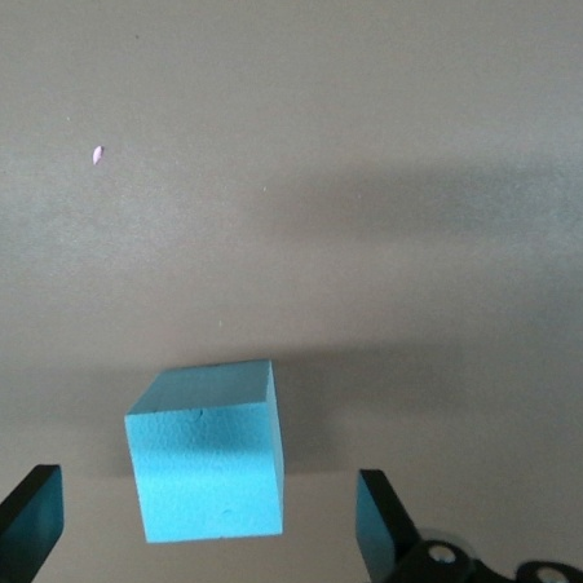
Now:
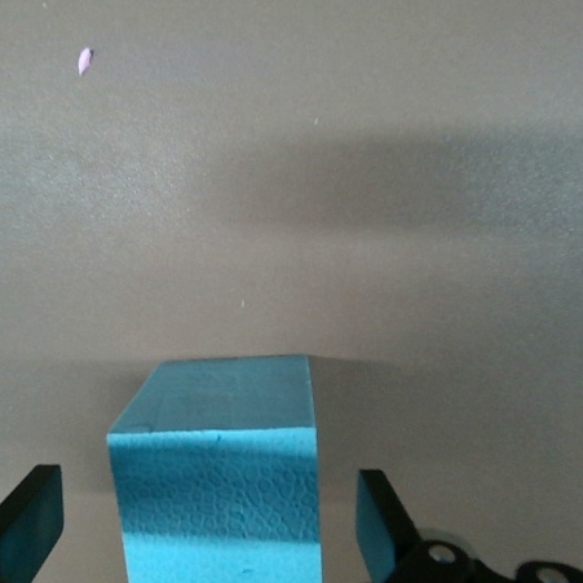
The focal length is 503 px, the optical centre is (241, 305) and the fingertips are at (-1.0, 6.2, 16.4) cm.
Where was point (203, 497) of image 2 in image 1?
[193, 457]
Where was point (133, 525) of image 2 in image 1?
[145, 480]
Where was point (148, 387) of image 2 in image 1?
[151, 387]
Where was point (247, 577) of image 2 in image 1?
[227, 515]
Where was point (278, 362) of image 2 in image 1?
[249, 365]
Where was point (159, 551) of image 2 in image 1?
[164, 499]
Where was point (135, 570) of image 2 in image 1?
[148, 515]
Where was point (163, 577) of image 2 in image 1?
[168, 519]
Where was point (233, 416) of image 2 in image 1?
[212, 399]
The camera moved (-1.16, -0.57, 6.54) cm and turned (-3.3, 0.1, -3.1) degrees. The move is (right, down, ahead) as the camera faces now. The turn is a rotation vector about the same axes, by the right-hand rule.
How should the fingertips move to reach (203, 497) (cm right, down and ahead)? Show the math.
In image 1: (193, 457)
Lens distortion: small
Without the rotation = (193, 457) rotated by (3.3, -0.1, 3.1) degrees = (186, 423)
Shift in y = 423 - 497 = -74 px
Pixels from centre = 423 - 305 = 118 px
Depth = (focal length · move down - pixels from centre · move ahead) / shift = (503 · (-0.57) - 118 · 6.54) / (-74) = (-286.71 - 771.72) / (-74) = -1058.43 / (-74) = 14.3 cm
Right of the camera = (x - centre x) · depth / focal length = (203 - 241) · 14.3 / 503 = -1.1 cm
Down from the camera = (y - centre y) · depth / focal length = (497 - 305) · 14.3 / 503 = 5.5 cm
Offset = (right, down, depth) - fingertips = (-1.1, 5.5, 14.3) - (-1.0, 6.2, 16.4) = (-0.1, -0.7, -2.1) cm
Between the fingers? yes
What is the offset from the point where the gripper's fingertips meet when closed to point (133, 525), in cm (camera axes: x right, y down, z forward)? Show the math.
In image 1: (145, 480)
Lens distortion: small
Without the rotation = (145, 480) rotated by (3.3, -0.1, 3.1) degrees = (137, 443)
Shift in y = 443 - 525 = -82 px
Pixels from centre = 443 - 305 = 138 px
Depth = (focal length · move down - pixels from centre · move ahead) / shift = (503 · (-0.57) - 138 · 6.54) / (-82) = (-286.71 - 902.52) / (-82) = -1189.23 / (-82) = 14.5 cm
Right of the camera = (x - centre x) · depth / focal length = (133 - 241) · 14.5 / 503 = -3.1 cm
Down from the camera = (y - centre y) · depth / focal length = (525 - 305) · 14.5 / 503 = 6.3 cm
Offset = (right, down, depth) - fingertips = (-3.1, 6.3, 14.5) - (-1.0, 6.2, 16.4) = (-2.1, 0.1, -1.9) cm
Between the fingers? maybe
